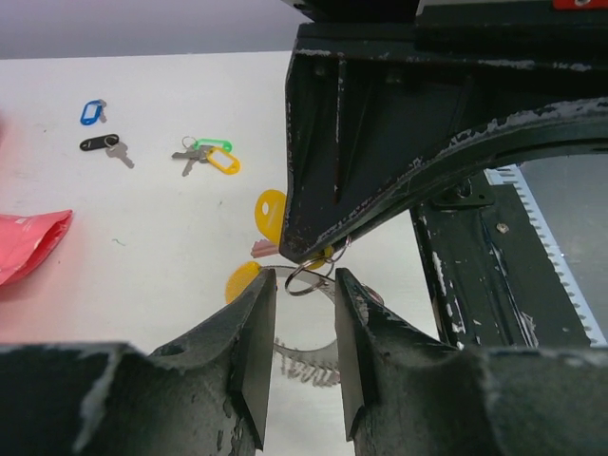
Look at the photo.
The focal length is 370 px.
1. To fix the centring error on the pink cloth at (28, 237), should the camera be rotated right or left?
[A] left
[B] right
[A]
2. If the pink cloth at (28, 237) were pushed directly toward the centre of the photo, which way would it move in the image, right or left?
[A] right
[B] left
[A]
